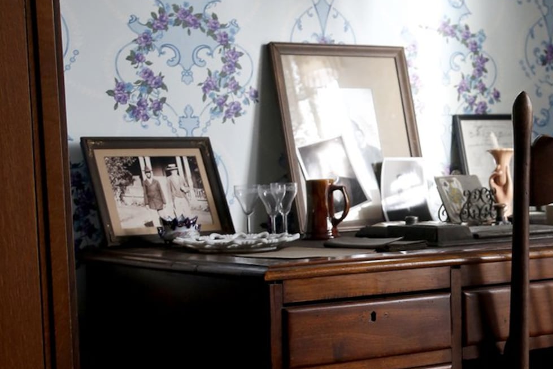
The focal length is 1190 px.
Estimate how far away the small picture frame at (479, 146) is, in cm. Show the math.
Edges: (484, 114), (484, 186)
Physical size ≈ 19.8 cm
Apparent size = 186 - 114 = 72 px
Depth = focal length × physical size / apparent size = 1190 × 19.8 / 72 = 327.2 cm
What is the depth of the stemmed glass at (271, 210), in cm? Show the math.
Edges: (270, 183), (273, 233)
Physical size ≈ 11.2 cm
Apparent size = √((273 - 270)² + (233 - 183)²) = 50 px
Depth = focal length × physical size / apparent size = 1190 × 11.2 / 50 = 266.6 cm
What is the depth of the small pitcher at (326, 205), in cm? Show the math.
Edges: (325, 178), (325, 240)
Physical size ≈ 13.9 cm
Apparent size = 240 - 178 = 62 px
Depth = focal length × physical size / apparent size = 1190 × 13.9 / 62 = 266.8 cm
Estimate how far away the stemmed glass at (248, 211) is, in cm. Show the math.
Edges: (244, 186), (252, 232)
Physical size ≈ 10.7 cm
Apparent size = √((252 - 244)² + (232 - 186)²) = 47 px
Depth = focal length × physical size / apparent size = 1190 × 10.7 / 47 = 270.9 cm
